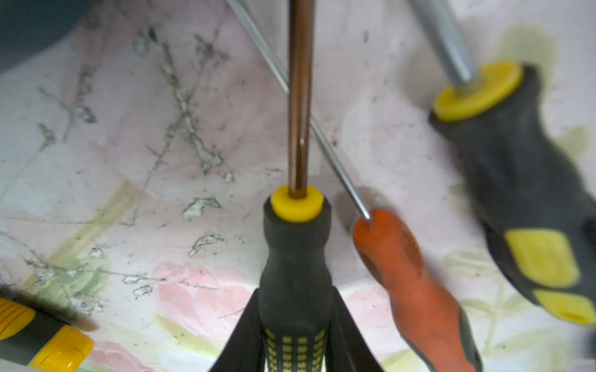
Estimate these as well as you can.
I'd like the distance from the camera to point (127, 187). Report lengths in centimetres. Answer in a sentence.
Point (127, 187) lies at roughly 7.8 centimetres from the camera.
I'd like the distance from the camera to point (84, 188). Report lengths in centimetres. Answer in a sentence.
Point (84, 188) lies at roughly 8.0 centimetres from the camera.
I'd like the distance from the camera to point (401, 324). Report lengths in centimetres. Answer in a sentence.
Point (401, 324) lies at roughly 7.8 centimetres from the camera.
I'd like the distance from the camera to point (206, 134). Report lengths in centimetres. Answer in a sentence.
Point (206, 134) lies at roughly 6.5 centimetres from the camera.
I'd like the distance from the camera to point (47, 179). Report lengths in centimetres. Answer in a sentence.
Point (47, 179) lies at roughly 8.0 centimetres from the camera.
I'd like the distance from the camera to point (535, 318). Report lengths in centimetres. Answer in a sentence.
Point (535, 318) lies at roughly 9.9 centimetres from the camera.
